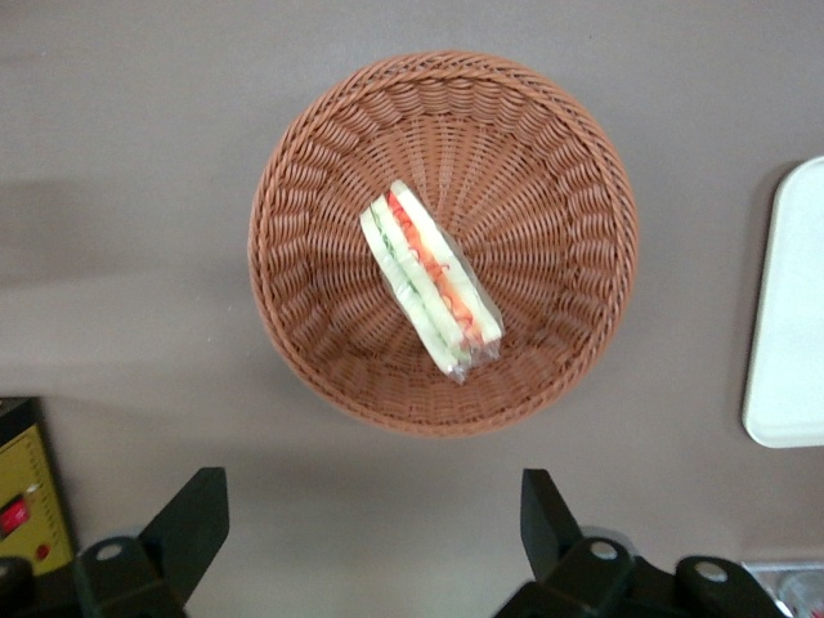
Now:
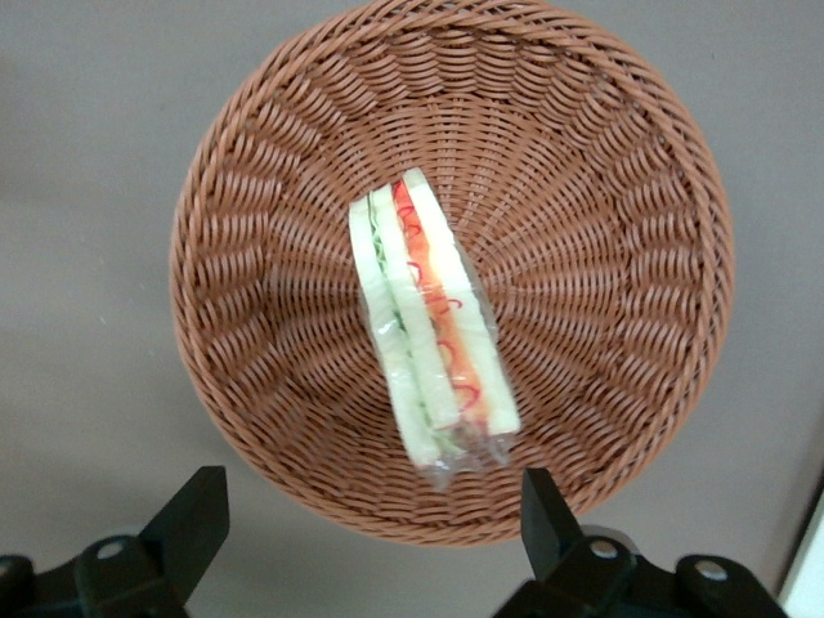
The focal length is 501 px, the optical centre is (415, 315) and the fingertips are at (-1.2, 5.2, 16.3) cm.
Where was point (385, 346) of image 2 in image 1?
[407, 306]
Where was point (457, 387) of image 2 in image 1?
[458, 319]
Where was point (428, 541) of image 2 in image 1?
[471, 432]
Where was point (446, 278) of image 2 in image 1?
[435, 252]
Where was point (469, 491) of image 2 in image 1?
[492, 391]
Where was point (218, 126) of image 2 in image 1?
[261, 189]
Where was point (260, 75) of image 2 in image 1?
[280, 148]
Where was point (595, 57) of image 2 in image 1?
[498, 78]
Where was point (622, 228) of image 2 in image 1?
[555, 181]
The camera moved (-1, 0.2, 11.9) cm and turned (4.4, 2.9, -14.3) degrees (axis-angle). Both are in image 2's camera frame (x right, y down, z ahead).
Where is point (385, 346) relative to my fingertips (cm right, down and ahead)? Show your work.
In image 1: (407, 306)
Lens distortion: small
Without the rotation = (407, 306) rotated by (-4.4, -2.9, 14.3) degrees = (380, 339)
Shift in y = 339 − 346 = -7 px, too small to triangulate
Estimated depth ≈ 22.3 cm
Right of the camera = (x − centre x) × depth ÷ focal length = (385 − 415) × 22.3 ÷ 501 = -1.3 cm
Down from the camera = (y − centre y) × depth ÷ focal length = (346 − 315) × 22.3 ÷ 501 = 1.4 cm
Offset = (right, down, depth) − fingertips = (-1.3, 1.4, 22.3) − (-1.2, 5.2, 16.3) = (-0.1, -3.8, 6.0) cm
Between the fingers? no
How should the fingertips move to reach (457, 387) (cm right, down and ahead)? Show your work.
In image 1: (458, 319)
Lens distortion: small
Without the rotation = (458, 319) rotated by (-4.4, -2.9, 14.3) degrees = (426, 364)
Shift in x = 426 − 457 = -31 px
Pixels from centre = 426 − 415 = 11 px
Depth = (focal length × move right − pixels from centre × move ahead) ÷ shift = (501 × (-1) − 11 × 11.9) ÷ (-31) = (-501 − 130.9) ÷ (-31) = -631.9 ÷ (-31) = 20.4 cm
Right of the camera = (x − centre x) × depth ÷ focal length = (457 − 415) × 20.4 ÷ 501 = 1.7 cm
Down from the camera = (y − centre y) × depth ÷ focal length = (387 − 315) × 20.4 ÷ 501 = 2.9 cm
Offset = (right, down, depth) − fingertips = (1.7, 2.9, 20.4) − (-1.2, 5.2, 16.3) = (2.9, -2.3, 4.1) cm
Between the fingers? no
